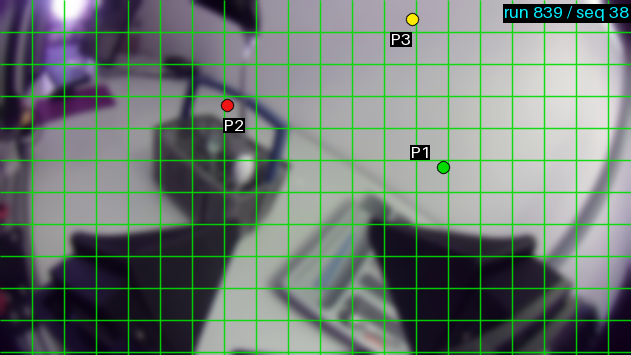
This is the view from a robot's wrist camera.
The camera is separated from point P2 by 32.8 inches.
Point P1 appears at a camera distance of 25.0 inches.
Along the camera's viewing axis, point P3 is 21.6 inches out.
